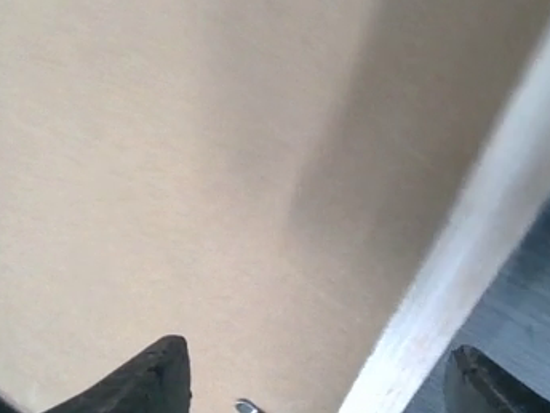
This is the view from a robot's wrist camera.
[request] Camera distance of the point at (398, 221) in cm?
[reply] 15.6 cm
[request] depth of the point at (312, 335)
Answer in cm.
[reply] 19.1 cm
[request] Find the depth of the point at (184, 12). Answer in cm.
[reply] 16.0 cm
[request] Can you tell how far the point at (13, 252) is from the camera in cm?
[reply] 25.6 cm
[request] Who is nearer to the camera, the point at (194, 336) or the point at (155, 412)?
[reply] The point at (155, 412)
